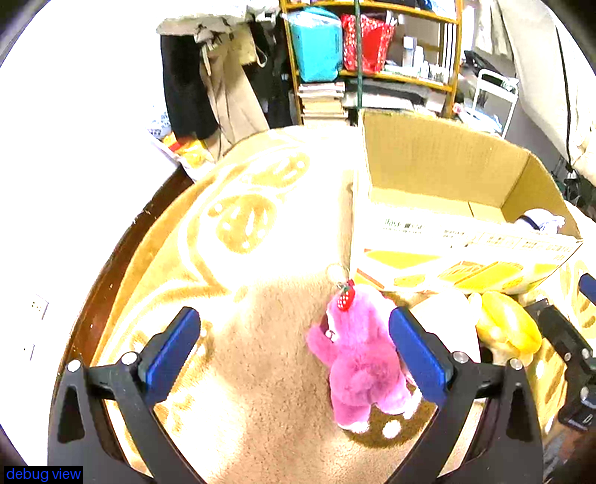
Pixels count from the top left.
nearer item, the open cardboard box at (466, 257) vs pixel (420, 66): the open cardboard box at (466, 257)
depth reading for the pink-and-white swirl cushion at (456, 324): 12 centimetres
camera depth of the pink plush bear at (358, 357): 13 centimetres
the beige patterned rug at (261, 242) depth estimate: 26 centimetres
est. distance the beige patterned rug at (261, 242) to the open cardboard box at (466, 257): 20 centimetres
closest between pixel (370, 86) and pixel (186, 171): pixel (370, 86)
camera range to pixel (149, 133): 72 centimetres
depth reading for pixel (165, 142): 77 centimetres
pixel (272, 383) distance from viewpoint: 16 centimetres
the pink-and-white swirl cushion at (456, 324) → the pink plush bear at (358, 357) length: 7 centimetres
